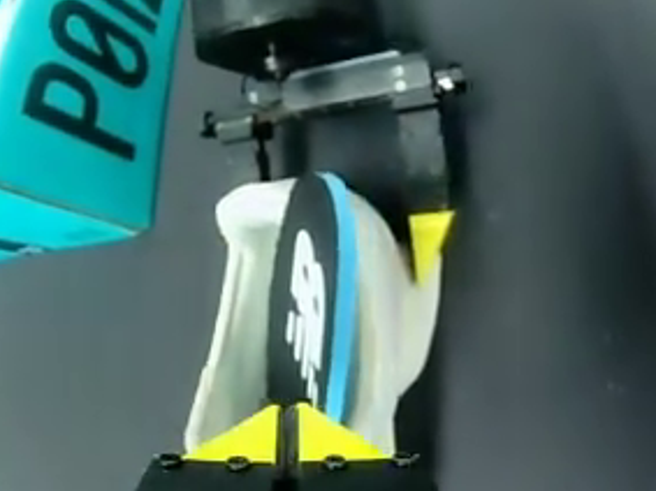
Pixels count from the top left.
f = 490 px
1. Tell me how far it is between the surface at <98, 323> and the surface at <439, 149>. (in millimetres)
Roughly 302 millimetres.
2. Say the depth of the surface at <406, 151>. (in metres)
Roughly 0.229 metres.
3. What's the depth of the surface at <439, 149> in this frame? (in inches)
Roughly 8.8 inches.
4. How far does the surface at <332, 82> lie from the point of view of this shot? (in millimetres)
Roughly 228 millimetres.
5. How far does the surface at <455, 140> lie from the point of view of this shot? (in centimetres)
Roughly 27.3 centimetres.
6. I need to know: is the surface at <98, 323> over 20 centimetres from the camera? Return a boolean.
True
